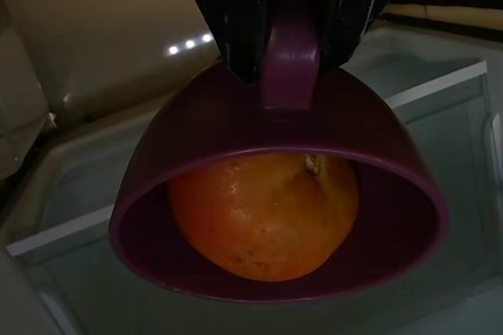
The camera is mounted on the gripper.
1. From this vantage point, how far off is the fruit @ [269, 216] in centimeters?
11.0 centimetres.
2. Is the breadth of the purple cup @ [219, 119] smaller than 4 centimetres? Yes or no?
No.
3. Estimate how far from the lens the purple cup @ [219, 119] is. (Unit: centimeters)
9.0 centimetres.
